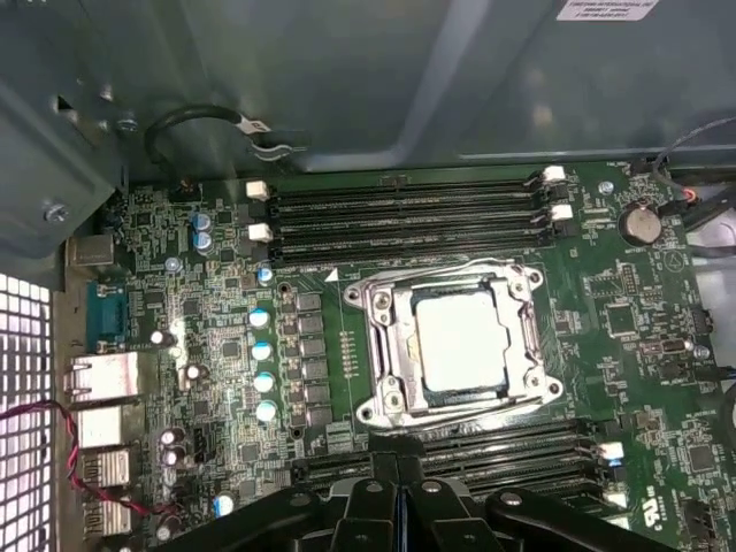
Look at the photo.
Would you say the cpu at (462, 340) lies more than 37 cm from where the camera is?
No
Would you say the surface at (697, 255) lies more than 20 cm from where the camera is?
Yes
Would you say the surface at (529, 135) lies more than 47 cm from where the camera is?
No
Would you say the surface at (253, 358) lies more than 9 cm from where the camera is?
Yes
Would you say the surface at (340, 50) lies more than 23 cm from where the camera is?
No
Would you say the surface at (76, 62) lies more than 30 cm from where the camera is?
No
